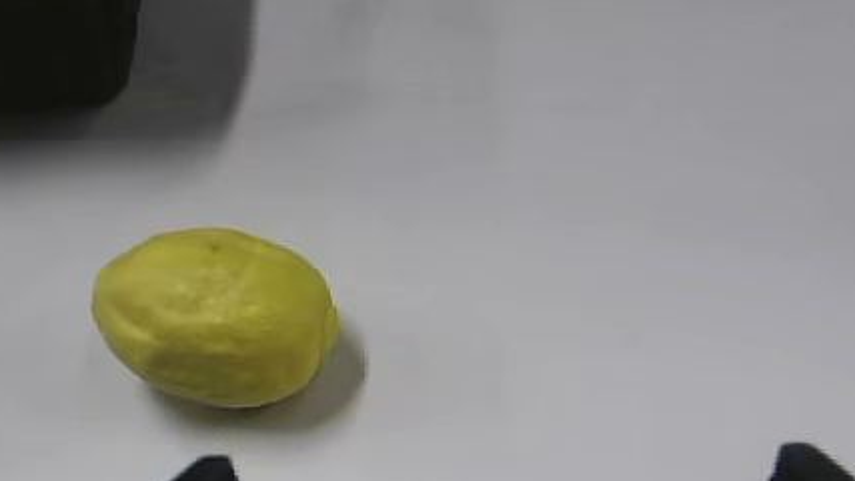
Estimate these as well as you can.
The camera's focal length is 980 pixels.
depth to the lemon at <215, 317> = 0.337 m
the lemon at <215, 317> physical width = 0.084 m
